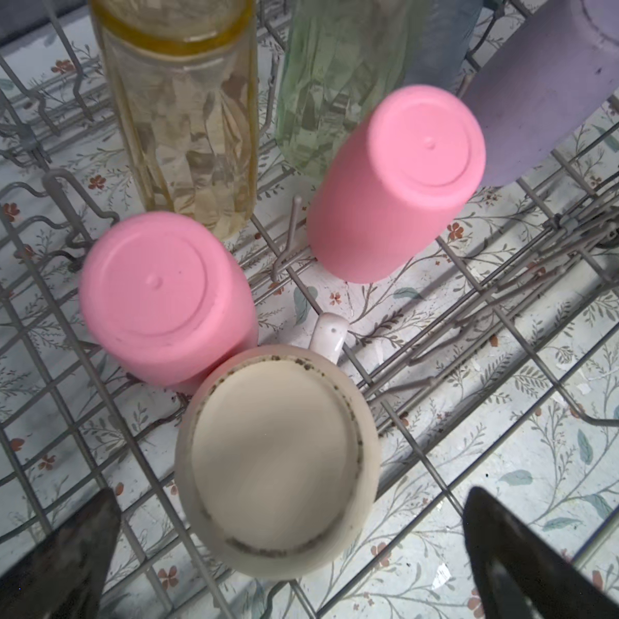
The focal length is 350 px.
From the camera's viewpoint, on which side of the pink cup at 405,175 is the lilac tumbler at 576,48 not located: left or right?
left

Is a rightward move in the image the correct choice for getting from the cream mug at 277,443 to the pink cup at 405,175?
yes

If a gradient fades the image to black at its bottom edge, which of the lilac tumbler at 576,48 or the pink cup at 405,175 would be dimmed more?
the pink cup

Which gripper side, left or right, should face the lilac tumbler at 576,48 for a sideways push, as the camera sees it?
right

